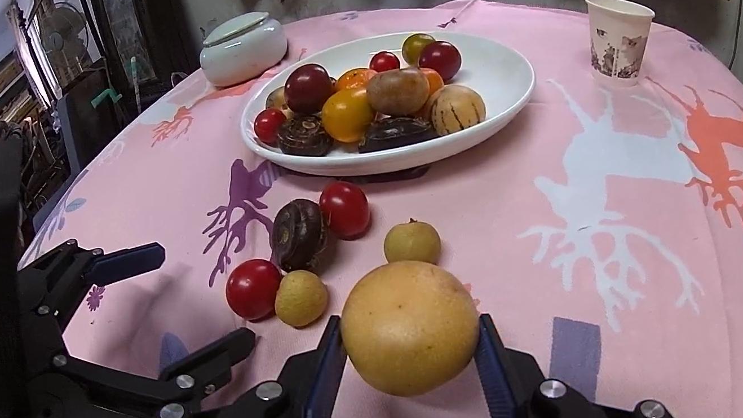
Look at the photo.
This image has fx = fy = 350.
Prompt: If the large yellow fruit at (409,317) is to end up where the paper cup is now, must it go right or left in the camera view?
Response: Right

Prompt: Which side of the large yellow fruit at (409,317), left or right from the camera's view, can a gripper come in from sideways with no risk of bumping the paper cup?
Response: Left

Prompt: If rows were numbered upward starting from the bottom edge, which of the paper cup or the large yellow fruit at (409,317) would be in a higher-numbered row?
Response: The paper cup

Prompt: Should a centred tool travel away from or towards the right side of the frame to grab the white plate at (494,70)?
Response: Towards

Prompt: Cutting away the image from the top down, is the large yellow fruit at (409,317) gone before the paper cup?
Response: No

